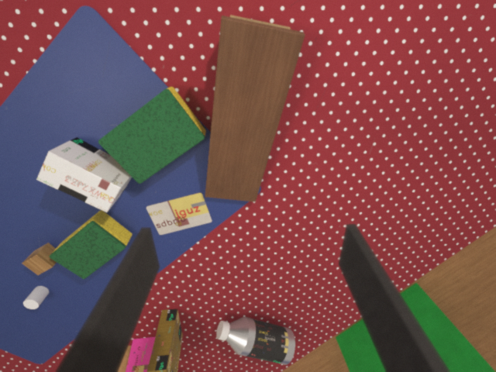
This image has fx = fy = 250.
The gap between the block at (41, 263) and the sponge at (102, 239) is 1.7 centimeters.
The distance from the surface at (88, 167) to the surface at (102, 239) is 11.6 centimeters.
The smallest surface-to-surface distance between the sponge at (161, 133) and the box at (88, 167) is 0.5 centimeters.
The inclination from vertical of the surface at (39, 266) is 90°.
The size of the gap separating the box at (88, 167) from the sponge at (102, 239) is 4.5 centimeters.
